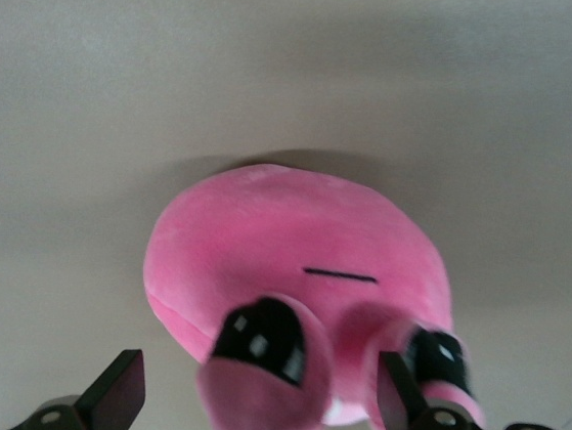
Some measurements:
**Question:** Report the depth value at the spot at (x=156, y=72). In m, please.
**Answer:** ~0.262 metres

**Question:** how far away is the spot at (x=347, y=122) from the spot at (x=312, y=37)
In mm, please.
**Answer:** ~61 millimetres

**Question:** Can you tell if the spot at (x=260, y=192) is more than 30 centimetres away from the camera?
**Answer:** no

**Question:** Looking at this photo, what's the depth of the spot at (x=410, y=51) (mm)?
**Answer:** ~264 millimetres

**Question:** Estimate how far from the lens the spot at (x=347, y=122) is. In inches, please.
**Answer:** ~11.1 inches

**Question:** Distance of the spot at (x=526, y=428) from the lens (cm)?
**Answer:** ~9.7 centimetres

